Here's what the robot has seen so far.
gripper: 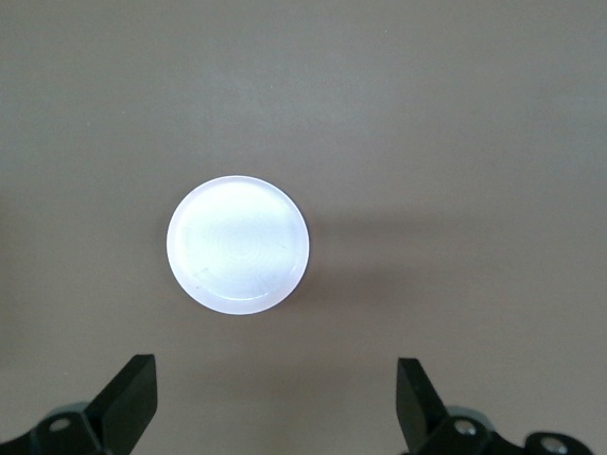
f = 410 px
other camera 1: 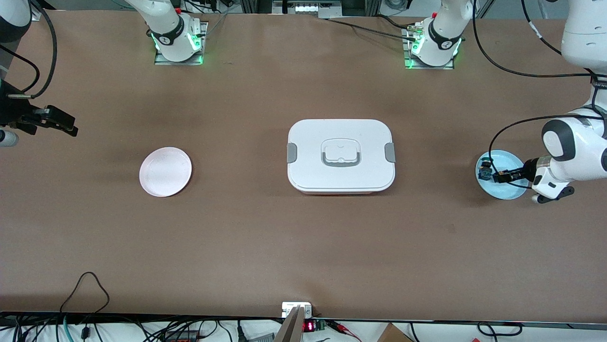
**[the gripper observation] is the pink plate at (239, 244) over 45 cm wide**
No.

